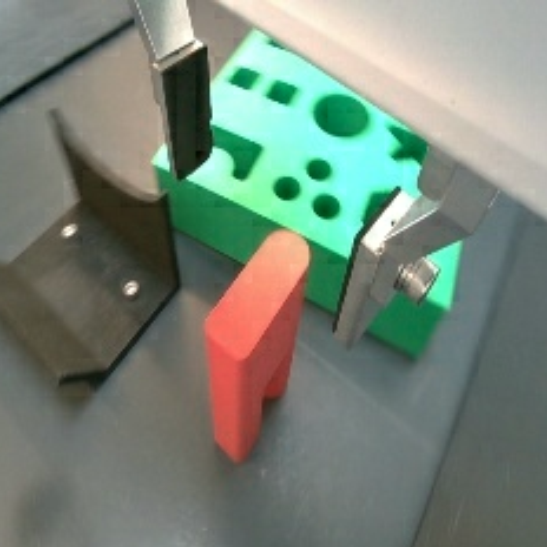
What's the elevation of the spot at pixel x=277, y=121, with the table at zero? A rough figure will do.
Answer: 5 centimeters
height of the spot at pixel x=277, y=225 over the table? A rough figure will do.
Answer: 5 centimeters
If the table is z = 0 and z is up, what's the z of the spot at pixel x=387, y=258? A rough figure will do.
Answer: 16 centimeters
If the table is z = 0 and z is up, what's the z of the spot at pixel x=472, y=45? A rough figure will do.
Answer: 21 centimeters
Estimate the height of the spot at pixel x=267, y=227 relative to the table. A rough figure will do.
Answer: 4 centimeters
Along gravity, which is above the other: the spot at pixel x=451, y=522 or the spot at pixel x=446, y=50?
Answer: the spot at pixel x=446, y=50
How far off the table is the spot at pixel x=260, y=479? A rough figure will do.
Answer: 0 centimeters
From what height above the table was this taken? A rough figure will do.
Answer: 24 centimeters
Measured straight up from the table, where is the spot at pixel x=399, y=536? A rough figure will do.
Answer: 0 centimeters
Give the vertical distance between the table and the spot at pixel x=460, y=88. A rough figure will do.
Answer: 20 centimeters
